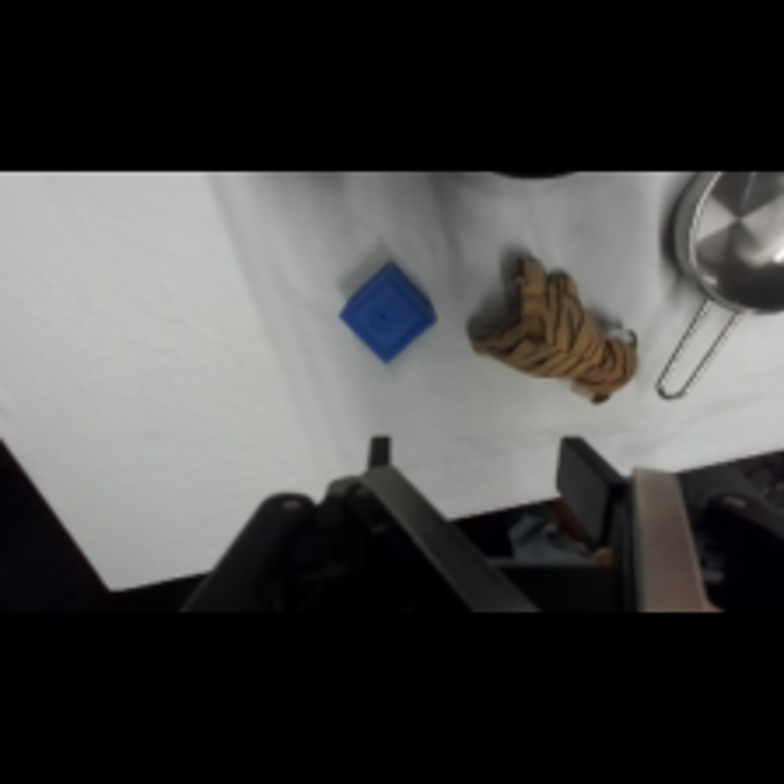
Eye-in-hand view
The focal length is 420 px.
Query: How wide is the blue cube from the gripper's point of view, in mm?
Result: 57 millimetres
